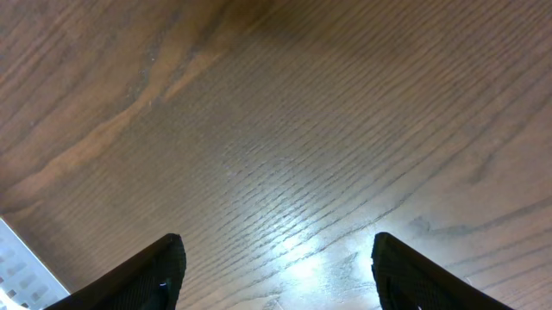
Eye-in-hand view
- fingertip line-up move for the white basket at (x=31, y=288): 21.8 cm to the left / 14.3 cm down.
